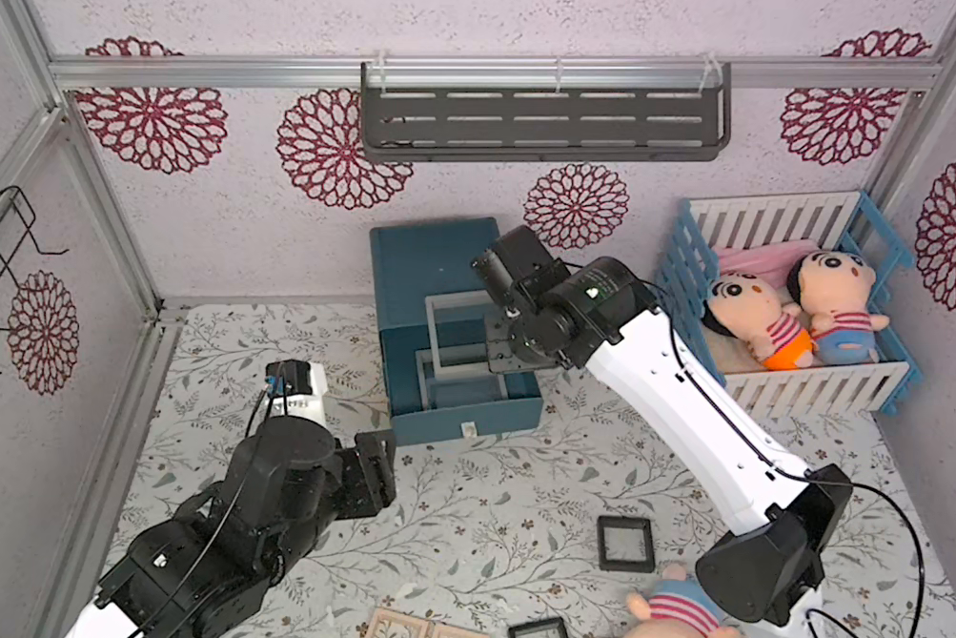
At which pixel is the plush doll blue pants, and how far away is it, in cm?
(833, 287), 103.9 cm
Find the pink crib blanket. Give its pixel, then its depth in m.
(779, 259), 1.140 m
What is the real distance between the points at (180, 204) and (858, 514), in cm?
110.4
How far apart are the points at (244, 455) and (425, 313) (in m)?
0.418
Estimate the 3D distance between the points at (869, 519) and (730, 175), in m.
0.545
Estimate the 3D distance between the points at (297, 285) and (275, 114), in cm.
33.6
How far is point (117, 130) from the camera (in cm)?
103.3
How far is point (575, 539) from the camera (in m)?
0.962
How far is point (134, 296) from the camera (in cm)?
123.9
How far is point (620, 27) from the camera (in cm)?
92.8
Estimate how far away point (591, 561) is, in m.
0.933
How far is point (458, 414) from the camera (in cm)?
84.7
